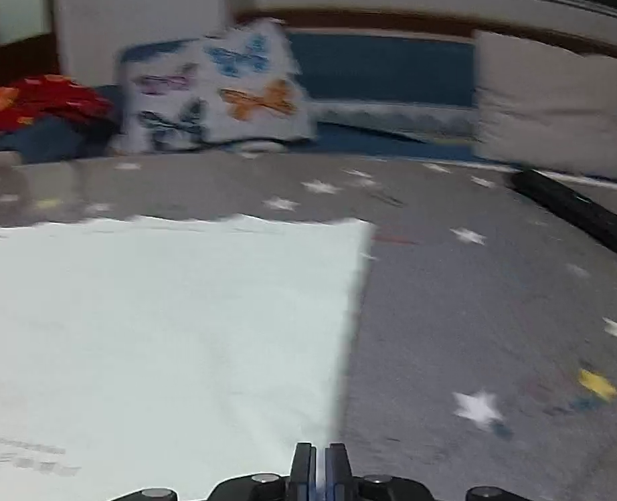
Question: Along the viewing direction, how far away is the point at (x=170, y=243) in m? Roughly is fine.
Answer: 0.4

Question: What is the distance between the camera and the point at (x=345, y=81) in m? Roughly is fine.
Answer: 1.8

Question: If you measured straight from the point at (x=37, y=264) to the point at (x=358, y=47) with a ruler, what would you get in m? Roughly is fine.
Answer: 1.6

Question: camera to the point at (x=358, y=47) distance pls
In m, please. Roughly is fine.
Answer: 1.7

